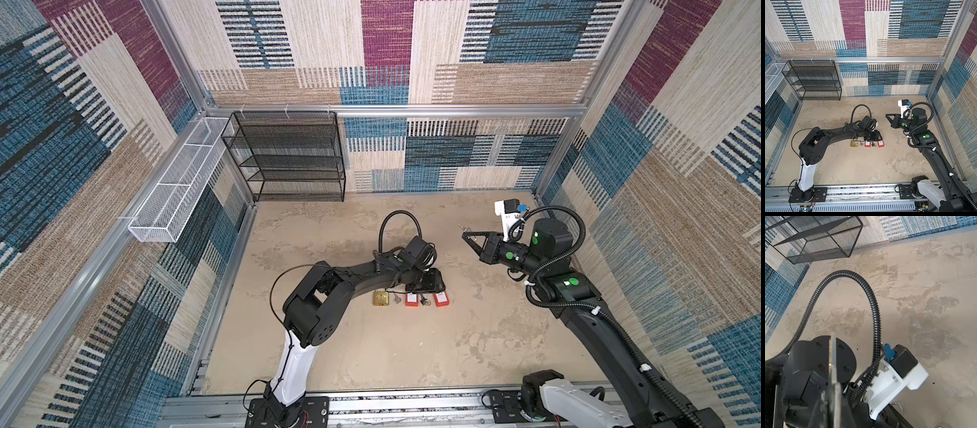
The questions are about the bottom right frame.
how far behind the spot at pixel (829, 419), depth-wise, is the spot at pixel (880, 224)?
roughly 524 mm

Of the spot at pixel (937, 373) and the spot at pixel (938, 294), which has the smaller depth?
the spot at pixel (937, 373)

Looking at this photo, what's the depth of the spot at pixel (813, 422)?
roughly 78 mm

